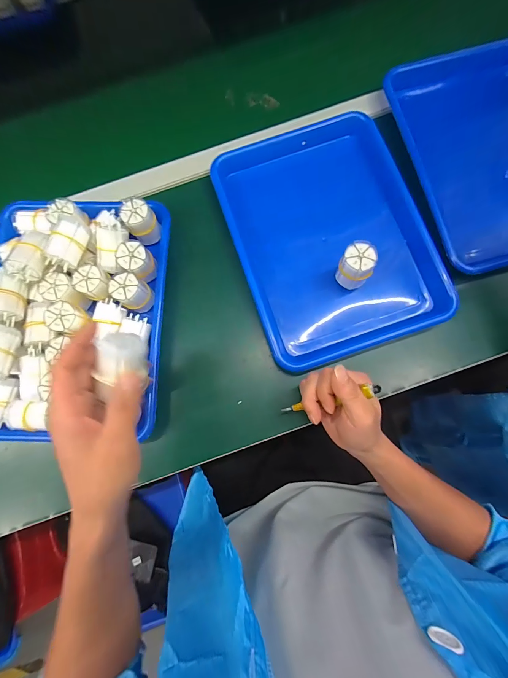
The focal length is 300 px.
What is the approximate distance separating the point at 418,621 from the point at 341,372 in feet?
0.64

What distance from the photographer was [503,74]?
0.49 meters

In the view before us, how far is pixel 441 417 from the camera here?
722 mm

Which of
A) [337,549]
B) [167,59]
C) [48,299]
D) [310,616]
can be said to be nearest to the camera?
[310,616]

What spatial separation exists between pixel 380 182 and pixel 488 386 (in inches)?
18.49

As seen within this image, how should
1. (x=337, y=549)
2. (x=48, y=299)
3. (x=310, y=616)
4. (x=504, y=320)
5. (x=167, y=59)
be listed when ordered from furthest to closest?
1. (x=167, y=59)
2. (x=504, y=320)
3. (x=48, y=299)
4. (x=337, y=549)
5. (x=310, y=616)

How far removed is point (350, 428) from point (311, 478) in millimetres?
224

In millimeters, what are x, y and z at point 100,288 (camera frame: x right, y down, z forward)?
(-194, -64, 382)

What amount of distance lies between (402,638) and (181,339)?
377 millimetres

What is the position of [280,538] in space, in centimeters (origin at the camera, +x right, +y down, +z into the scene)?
(3.3, 25.0, 38.0)

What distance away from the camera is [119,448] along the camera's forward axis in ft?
0.76

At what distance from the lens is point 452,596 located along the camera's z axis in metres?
0.23

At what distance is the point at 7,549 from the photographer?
0.59m

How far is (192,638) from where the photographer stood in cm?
27.0

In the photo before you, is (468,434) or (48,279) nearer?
(48,279)

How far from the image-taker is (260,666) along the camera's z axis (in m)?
0.20

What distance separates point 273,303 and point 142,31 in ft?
1.99

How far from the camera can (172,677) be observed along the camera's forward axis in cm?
23.7

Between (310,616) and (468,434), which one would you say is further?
(468,434)

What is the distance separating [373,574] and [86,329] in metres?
0.35

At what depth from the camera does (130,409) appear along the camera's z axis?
241 millimetres

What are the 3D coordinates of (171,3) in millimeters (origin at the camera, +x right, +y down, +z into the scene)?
(-155, -630, 569)
